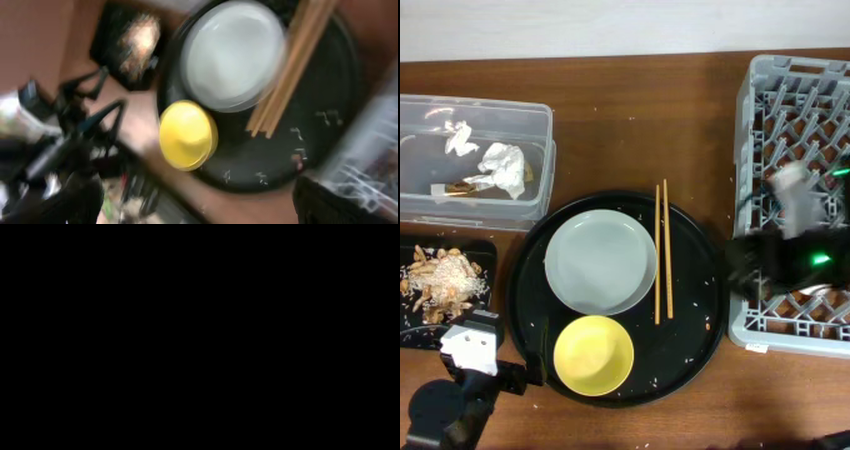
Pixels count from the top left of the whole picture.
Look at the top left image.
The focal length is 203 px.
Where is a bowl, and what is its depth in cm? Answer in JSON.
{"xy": [187, 133], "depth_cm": 42.0}
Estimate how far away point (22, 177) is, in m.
0.324
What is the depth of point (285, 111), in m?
0.315
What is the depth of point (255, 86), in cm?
34.4
